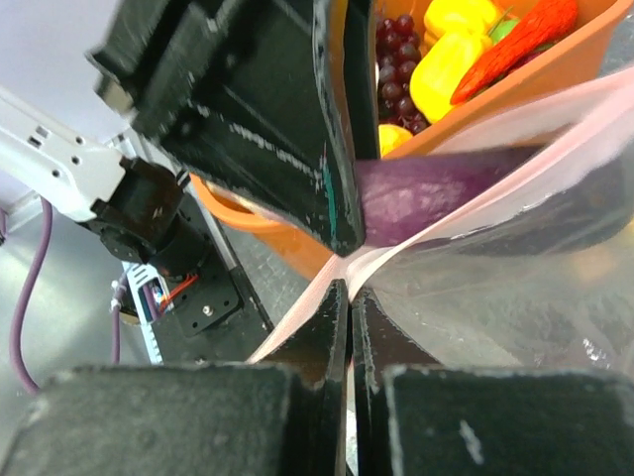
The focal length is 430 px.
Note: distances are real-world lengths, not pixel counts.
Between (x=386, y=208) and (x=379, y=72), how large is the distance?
13.67 inches

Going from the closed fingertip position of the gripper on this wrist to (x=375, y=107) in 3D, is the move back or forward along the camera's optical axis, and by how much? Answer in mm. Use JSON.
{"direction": "forward", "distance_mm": 20}

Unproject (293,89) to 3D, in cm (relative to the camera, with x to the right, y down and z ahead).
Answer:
(-0.7, -4.4, 12.8)

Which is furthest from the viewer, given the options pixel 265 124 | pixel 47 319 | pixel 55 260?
pixel 55 260

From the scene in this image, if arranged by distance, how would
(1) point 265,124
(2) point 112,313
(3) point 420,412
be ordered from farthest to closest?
(2) point 112,313, (1) point 265,124, (3) point 420,412

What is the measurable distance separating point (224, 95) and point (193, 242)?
0.372 m

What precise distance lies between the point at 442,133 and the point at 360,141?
0.132m

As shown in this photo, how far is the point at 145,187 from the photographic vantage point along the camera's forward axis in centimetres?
41.0

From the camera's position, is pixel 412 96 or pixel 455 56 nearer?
pixel 455 56

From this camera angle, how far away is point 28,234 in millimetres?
669

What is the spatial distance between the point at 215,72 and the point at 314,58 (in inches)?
1.17

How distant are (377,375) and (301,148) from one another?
0.292ft

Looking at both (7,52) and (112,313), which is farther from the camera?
(7,52)

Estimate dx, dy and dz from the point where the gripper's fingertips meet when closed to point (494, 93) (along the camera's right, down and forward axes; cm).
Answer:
(10.8, -11.5, 13.0)

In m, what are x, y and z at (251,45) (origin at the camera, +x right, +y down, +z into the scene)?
(-0.018, -0.054, 0.122)

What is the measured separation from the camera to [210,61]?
11.6 cm

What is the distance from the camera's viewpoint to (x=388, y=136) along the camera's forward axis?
401mm

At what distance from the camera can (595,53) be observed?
31.5 centimetres

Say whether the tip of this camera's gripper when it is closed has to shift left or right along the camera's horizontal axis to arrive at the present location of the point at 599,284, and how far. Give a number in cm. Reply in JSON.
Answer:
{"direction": "right", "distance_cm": 19.6}

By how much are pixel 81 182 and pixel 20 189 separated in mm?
425

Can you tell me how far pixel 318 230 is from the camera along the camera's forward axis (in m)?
0.161

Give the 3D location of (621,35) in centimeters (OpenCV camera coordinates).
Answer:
(35.9, -23.9, 47.1)

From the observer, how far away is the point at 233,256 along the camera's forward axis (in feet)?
1.667

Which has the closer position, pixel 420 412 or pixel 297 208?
pixel 420 412

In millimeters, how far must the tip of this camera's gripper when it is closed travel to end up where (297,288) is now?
311

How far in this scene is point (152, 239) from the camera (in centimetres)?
41.7

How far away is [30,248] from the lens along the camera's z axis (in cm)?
65.1
